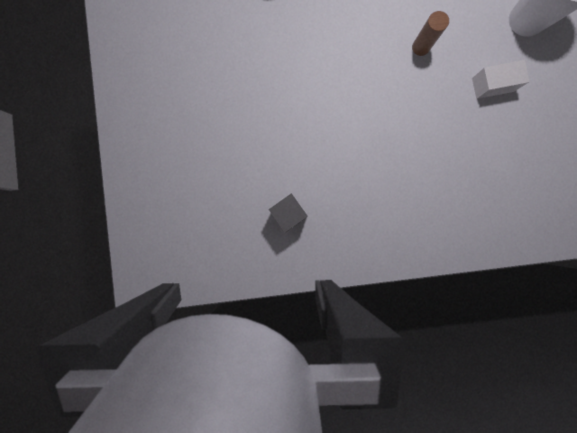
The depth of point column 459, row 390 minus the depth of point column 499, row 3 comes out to -6.6 cm.
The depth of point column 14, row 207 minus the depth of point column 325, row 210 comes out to 80.0 cm.
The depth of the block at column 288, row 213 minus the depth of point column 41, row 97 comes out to -85.6 cm.
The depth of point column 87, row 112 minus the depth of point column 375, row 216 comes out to 80.7 cm.
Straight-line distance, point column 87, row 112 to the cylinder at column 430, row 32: 145.5 cm.
